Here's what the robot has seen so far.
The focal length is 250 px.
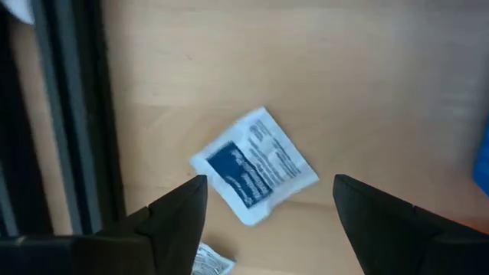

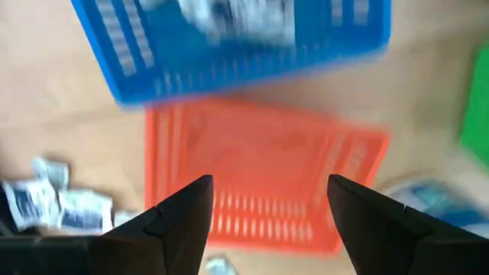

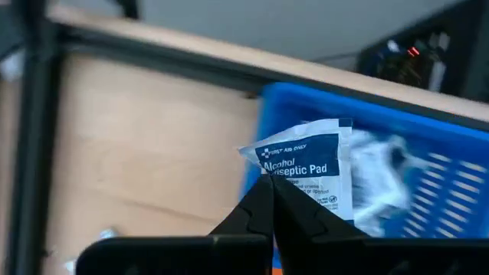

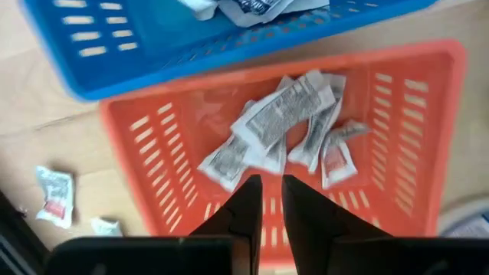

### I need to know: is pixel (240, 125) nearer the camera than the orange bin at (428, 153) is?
nope

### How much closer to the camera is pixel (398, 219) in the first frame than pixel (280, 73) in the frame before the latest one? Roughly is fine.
11 cm

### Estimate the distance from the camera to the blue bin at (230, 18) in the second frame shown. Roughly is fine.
16 cm

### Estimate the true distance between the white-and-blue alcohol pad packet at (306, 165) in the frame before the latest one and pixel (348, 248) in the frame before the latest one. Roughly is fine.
8 cm

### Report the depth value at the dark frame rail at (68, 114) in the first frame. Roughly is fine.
11 cm

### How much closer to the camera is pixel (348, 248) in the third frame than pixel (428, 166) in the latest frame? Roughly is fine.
7 cm

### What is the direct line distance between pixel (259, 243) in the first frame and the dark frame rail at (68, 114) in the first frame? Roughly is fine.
12 cm

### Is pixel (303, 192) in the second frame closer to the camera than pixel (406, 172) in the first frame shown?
nope

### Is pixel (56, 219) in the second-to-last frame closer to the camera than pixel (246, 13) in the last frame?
nope

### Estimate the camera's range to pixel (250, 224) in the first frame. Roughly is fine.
13 cm

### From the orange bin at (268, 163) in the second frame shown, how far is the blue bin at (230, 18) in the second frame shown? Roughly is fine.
12 cm

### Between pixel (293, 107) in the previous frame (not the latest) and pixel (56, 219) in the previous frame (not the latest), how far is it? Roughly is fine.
23 cm

